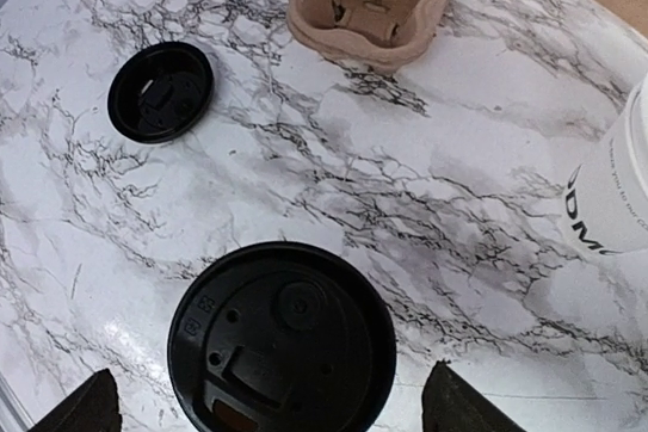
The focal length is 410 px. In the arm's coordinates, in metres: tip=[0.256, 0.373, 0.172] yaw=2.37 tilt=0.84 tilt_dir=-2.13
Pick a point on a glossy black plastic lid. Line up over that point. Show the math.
Glossy black plastic lid: pixel (283, 343)
Going straight down, the gripper lands at: (297, 379)
Offset right in the picture ≈ -0.005 m
Offset up in the picture ≈ 0.014 m
Picture right, in the arm's axes = (cos(yaw), sin(yaw)) = (cos(2.37), sin(2.37)) = (-0.717, 0.697)
Picture up, in the arm's axes = (-sin(yaw), cos(yaw)) = (-0.697, -0.717)
Move = offset right × picture right + offset up × picture up = -0.005 × (-0.717, 0.697) + 0.014 × (-0.697, -0.717) = (-0.006, -0.014) m
Goal = tip + move = (0.256, 0.373) + (-0.006, -0.014) = (0.250, 0.359) m
Distance to move = √((-0.006)² + (-0.014)²) = 0.015 m
Already lined up (within 0.02 m)? 0.015 < 0.02, so yes
